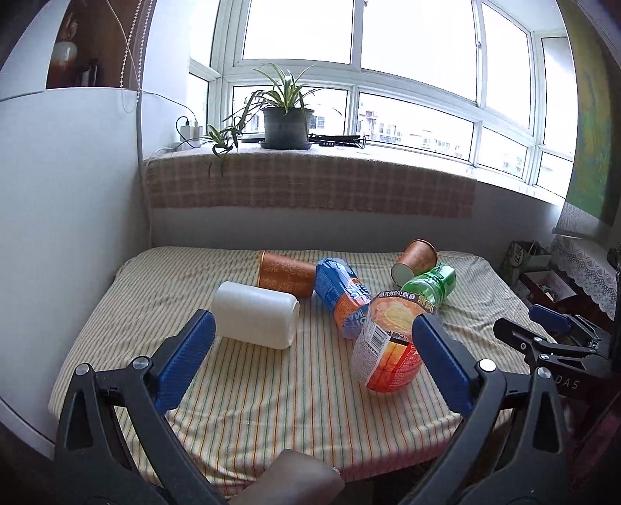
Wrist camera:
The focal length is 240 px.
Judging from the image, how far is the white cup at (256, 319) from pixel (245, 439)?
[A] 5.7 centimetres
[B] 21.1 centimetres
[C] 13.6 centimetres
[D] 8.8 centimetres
C
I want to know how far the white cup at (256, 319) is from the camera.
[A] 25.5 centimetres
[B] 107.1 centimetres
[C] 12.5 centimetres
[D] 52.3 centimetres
A
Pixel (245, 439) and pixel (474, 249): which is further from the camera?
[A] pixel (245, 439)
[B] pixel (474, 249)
B
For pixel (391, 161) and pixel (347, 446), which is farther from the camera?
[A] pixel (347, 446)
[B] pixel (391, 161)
B
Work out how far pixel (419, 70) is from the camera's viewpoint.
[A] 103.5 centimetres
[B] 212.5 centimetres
A
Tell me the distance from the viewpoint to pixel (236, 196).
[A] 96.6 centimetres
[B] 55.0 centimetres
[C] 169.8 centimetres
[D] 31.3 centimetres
B
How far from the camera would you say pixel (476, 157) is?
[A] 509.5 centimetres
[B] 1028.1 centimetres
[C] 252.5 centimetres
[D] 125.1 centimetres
D
